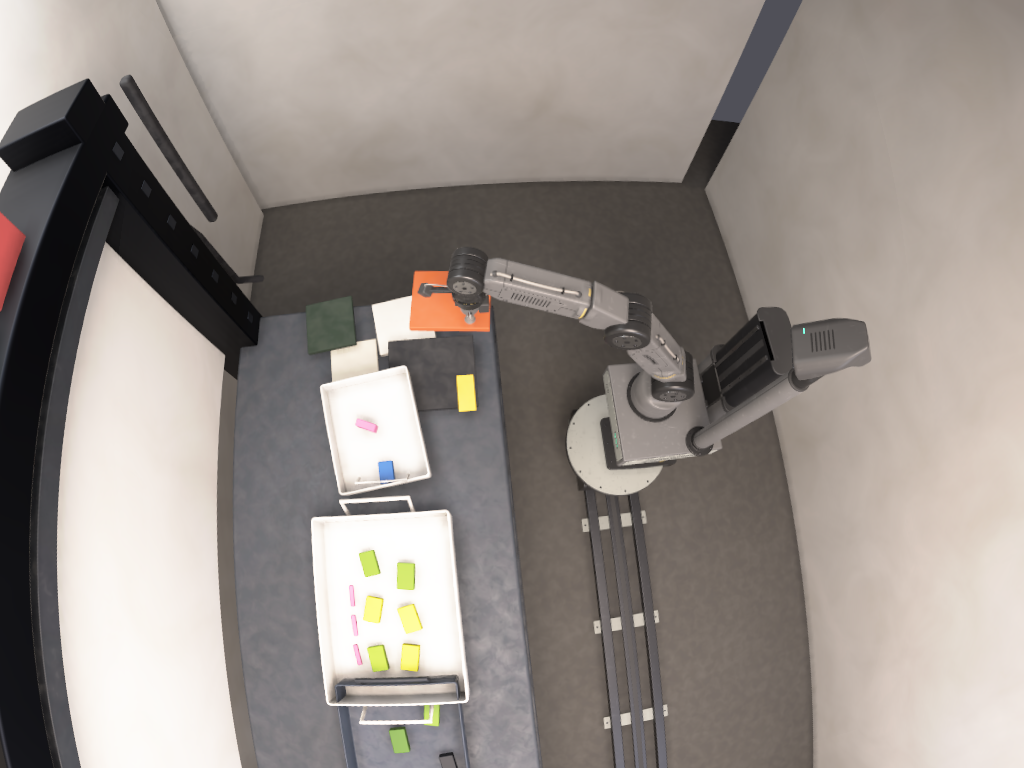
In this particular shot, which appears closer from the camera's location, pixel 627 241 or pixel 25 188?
pixel 25 188

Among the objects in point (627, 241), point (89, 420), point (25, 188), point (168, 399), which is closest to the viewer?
point (25, 188)

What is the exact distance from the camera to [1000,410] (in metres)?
1.034

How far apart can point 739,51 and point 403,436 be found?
2.291m

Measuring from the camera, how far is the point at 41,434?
0.581 meters

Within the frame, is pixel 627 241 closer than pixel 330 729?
No

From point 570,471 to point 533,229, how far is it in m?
1.319

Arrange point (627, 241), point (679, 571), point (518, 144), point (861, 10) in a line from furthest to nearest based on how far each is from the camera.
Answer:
point (627, 241)
point (518, 144)
point (679, 571)
point (861, 10)

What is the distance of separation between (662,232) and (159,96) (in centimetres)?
261.0

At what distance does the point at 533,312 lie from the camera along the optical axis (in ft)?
8.308

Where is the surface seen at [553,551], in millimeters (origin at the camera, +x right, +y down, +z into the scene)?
(182, 735, 2154)

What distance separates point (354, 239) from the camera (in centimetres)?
263.2

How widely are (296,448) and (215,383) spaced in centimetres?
35.0

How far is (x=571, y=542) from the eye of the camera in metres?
2.171

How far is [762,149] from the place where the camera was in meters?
2.188

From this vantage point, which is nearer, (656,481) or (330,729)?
(330,729)

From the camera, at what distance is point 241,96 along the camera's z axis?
1.894 m

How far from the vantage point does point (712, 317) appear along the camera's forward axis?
258.4 centimetres

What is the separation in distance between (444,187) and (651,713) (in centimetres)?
293.3

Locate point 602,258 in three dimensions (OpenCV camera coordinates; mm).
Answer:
(487, -675, 2664)

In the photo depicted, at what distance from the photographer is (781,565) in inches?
85.06

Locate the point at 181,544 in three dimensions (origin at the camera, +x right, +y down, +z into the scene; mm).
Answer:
(-875, 425, 1111)

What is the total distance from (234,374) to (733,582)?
233.7 centimetres
